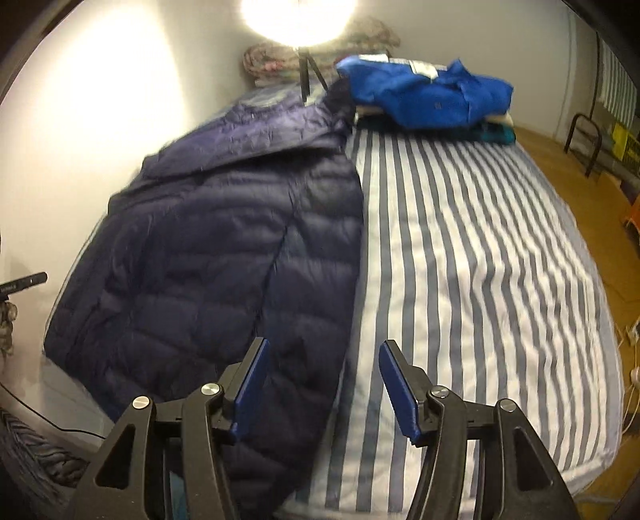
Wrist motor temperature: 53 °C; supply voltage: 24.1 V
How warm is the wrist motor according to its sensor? The wrist motor is at 53 °C.
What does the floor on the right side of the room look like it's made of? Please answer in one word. Wood
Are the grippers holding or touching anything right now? No, both grippers are open and don't appear to be holding anything.
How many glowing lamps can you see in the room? There is one glowing lamp.
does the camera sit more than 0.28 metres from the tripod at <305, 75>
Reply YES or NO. YES
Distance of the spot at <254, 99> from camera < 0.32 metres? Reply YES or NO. NO
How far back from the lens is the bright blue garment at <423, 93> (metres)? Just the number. 0.293
